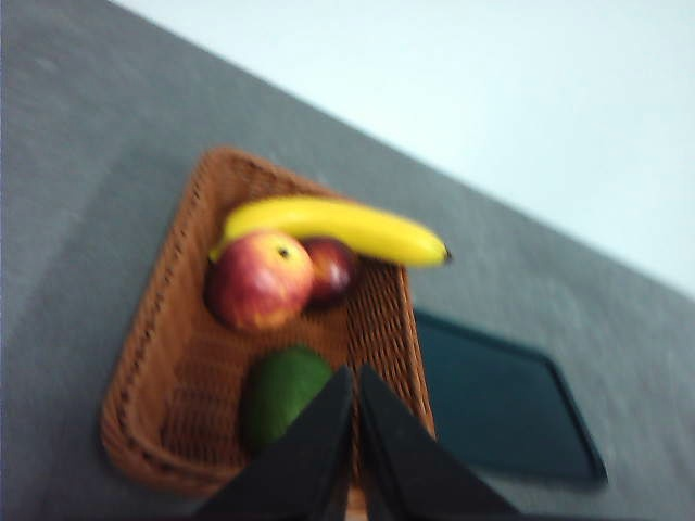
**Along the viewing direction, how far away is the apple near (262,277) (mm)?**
~326 mm

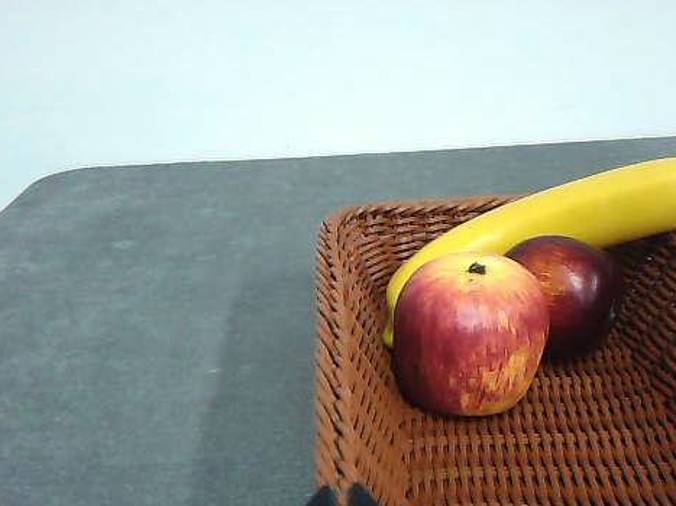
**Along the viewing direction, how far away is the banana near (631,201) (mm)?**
~337 mm

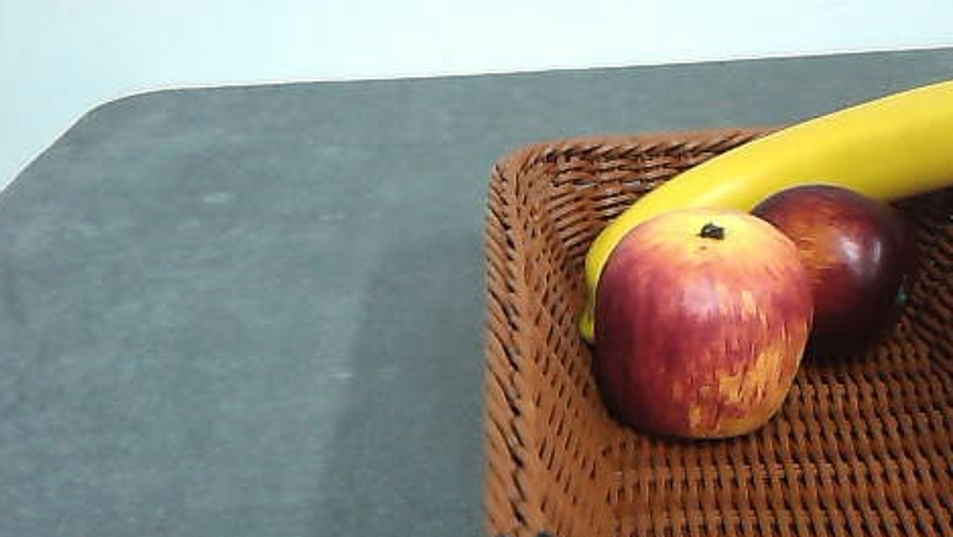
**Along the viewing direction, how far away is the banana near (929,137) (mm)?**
~337 mm

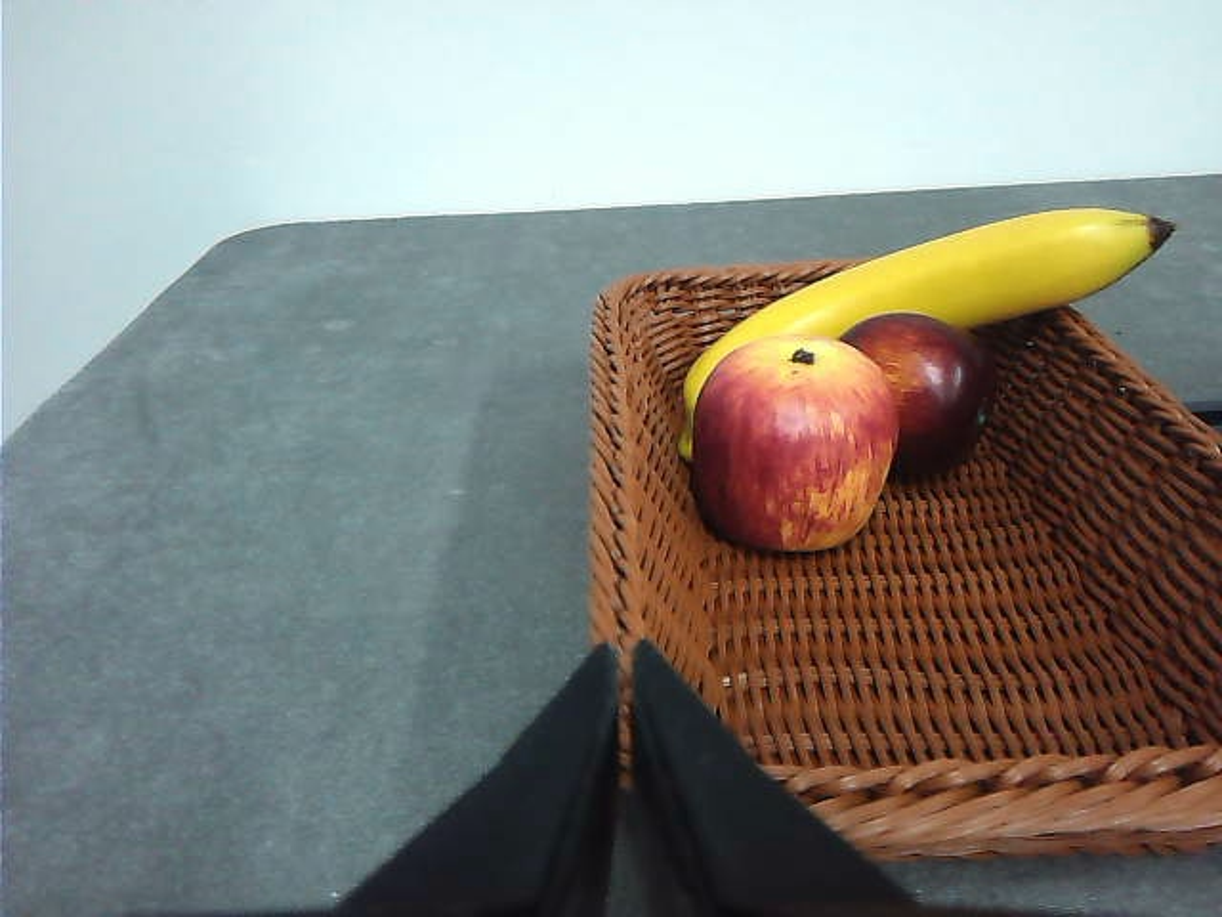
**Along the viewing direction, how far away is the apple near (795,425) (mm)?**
~275 mm

